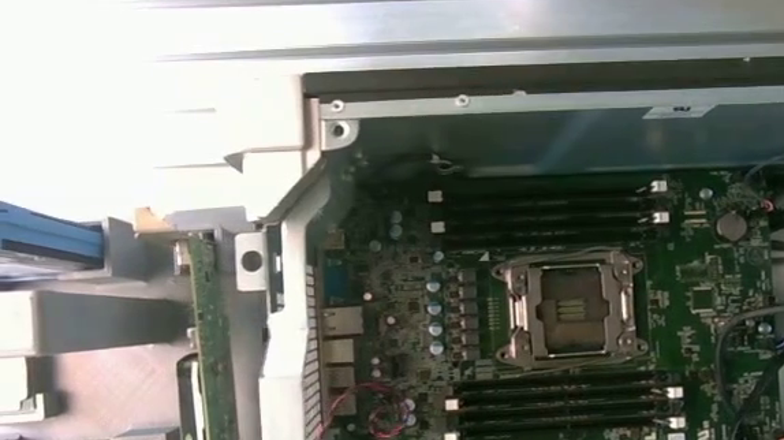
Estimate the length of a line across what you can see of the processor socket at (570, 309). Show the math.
Real span ≈ 8.3 cm
Edges: (510, 313), (632, 305)
Apparent span = sqrt((632 - 510)^2 + (313 - 305)^2) = 122 px
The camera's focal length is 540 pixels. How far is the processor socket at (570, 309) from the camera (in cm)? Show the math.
Distance = focal length * real span / apparent span = 540 * 8.3 / 122 = 36.7 cm
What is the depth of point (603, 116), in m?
0.258
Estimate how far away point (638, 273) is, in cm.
36.5
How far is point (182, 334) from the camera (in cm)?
36.9
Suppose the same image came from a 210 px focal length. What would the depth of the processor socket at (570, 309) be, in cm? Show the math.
Distance = focal length * real span / apparent span = 210 * 8.3 / 122 = 14.3 cm
